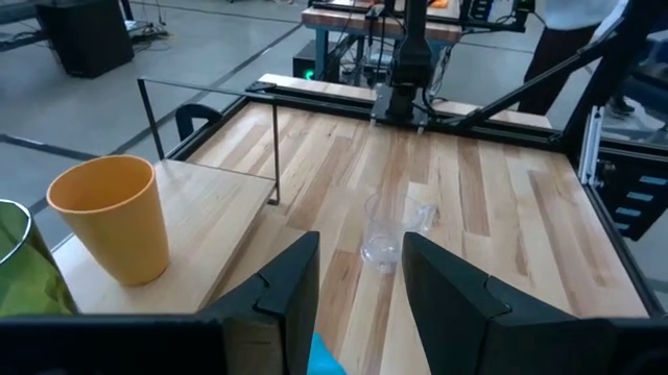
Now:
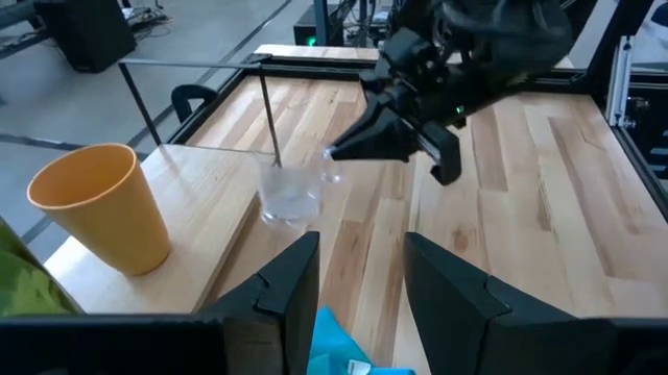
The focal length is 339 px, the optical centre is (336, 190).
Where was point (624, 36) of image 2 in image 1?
[595, 106]
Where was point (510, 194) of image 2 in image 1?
[492, 238]
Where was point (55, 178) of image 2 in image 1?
[73, 184]
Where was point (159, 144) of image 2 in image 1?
[162, 159]
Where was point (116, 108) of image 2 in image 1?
[105, 116]
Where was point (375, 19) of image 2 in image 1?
[370, 59]
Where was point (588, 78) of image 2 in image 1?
[564, 139]
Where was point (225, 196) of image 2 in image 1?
[225, 215]
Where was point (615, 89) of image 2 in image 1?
[586, 151]
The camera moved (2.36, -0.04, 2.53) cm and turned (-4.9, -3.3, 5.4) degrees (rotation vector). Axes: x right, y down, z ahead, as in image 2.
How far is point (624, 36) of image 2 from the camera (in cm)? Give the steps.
Same point in image 1: (595, 106)
Lens distortion: small
Corrected for the turn = (595, 106) rotated by (4.9, 3.3, -5.4) degrees = (624, 42)
Disparity in y = 42 - 36 = 6 px, too small to triangulate
Depth ~ 59.0 cm
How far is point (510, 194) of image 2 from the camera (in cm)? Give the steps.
Same point in image 1: (492, 238)
Lens distortion: small
Corrected for the turn = (492, 238) rotated by (4.9, 3.3, -5.4) degrees = (518, 194)
Disparity in x = 518 - 510 = 8 px, too small to triangulate
Depth ~ 48.7 cm
